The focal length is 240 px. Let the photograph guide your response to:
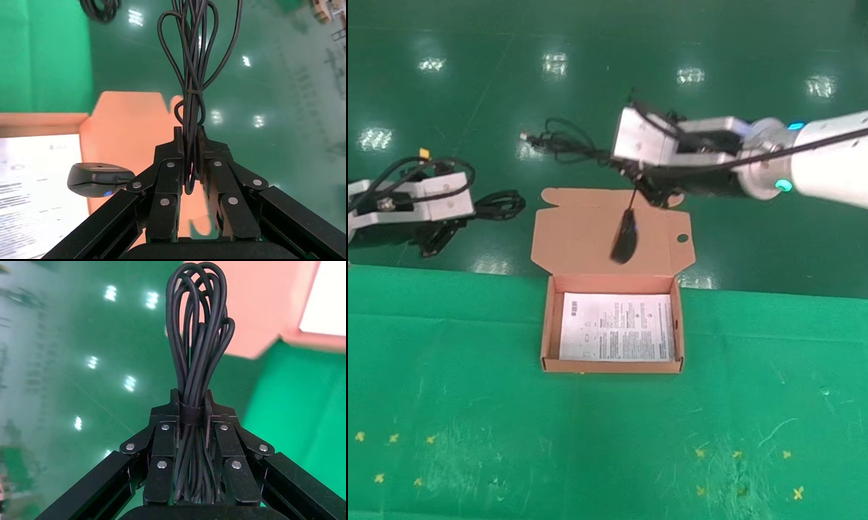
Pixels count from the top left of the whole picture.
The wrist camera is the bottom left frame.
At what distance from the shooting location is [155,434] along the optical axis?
115 millimetres

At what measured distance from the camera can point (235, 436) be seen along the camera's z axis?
115 mm

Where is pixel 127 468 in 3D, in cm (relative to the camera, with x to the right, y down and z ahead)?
(-1.9, 3.3, 9.9)

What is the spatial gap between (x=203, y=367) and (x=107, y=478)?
85mm

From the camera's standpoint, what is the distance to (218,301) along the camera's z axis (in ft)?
0.450

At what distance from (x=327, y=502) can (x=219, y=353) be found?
9.7 centimetres

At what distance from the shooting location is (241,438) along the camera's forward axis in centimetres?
11.4

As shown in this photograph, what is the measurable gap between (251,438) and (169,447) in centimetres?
4.2

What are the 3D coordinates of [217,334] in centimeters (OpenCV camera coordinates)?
(2.7, -3.4, 14.4)

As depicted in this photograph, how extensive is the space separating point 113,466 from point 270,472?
2.58 inches

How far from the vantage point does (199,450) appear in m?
0.151

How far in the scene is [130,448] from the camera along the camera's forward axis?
10.7 cm

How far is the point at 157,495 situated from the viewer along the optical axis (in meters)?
0.081

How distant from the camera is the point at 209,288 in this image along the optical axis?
0.465ft

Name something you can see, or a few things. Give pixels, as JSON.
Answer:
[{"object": "cable", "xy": [199, 332]}]
